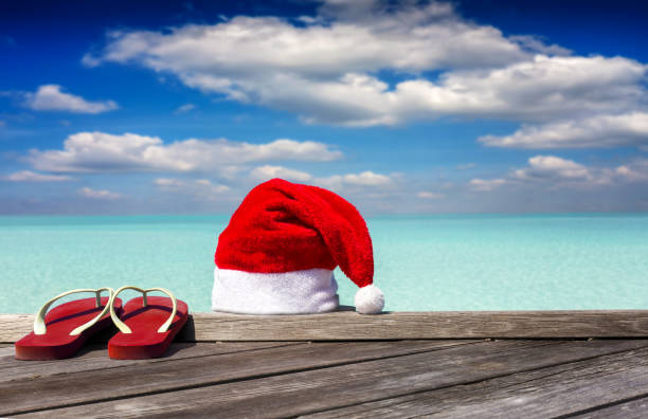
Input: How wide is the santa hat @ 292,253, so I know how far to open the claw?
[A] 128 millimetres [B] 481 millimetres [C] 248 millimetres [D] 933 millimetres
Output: [C]
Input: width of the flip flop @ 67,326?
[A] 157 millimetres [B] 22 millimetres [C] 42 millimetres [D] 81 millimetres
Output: [D]
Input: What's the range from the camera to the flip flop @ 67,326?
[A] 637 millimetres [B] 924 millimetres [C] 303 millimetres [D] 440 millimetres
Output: [B]
